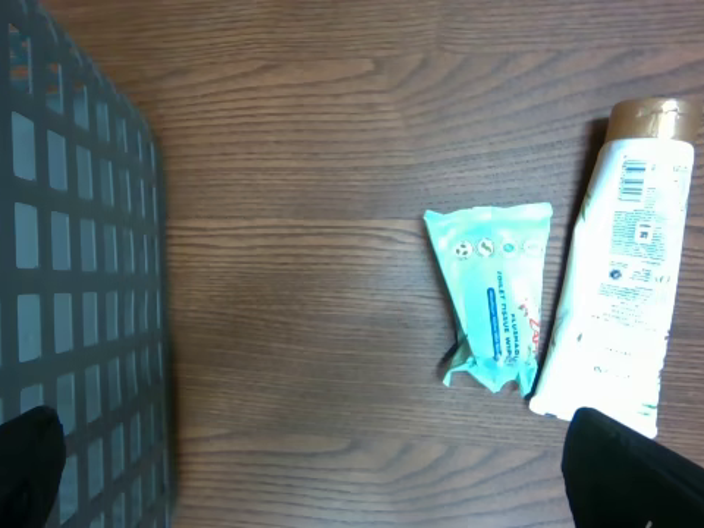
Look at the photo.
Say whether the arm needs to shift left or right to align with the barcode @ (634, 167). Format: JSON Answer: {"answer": "right"}
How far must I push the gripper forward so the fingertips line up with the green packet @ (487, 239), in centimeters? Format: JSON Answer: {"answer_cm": 22.9}
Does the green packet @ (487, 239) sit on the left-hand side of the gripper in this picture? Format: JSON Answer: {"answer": false}
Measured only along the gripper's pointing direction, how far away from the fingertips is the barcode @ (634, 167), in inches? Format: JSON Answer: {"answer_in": 8.6}
